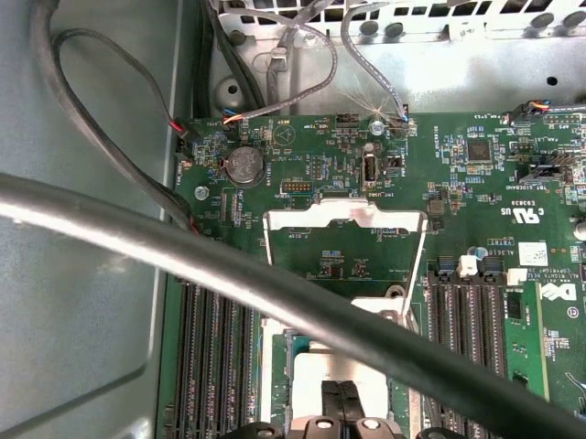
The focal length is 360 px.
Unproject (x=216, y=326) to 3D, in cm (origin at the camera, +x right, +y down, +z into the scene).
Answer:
(-3.9, 5.2, 18.3)

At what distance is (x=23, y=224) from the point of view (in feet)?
0.342

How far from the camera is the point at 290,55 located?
0.225m

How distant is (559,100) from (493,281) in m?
0.120

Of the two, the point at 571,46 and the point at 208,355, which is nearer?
the point at 208,355

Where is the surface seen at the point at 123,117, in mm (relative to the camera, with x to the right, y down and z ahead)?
(-73, -46, 155)

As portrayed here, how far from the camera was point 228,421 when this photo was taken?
175mm

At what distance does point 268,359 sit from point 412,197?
110 millimetres

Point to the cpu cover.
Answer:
[344, 213]

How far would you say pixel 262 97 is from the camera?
0.220 meters

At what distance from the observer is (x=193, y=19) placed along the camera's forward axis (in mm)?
227

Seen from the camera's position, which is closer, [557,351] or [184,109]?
[557,351]

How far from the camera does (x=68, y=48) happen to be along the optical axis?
0.121m

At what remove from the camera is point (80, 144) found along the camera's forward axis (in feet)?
0.420

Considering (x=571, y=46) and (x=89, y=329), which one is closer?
(x=89, y=329)

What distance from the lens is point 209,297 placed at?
186mm

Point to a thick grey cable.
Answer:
[229,265]

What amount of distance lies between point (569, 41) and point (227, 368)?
0.264 m

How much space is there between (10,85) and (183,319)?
12.5 centimetres
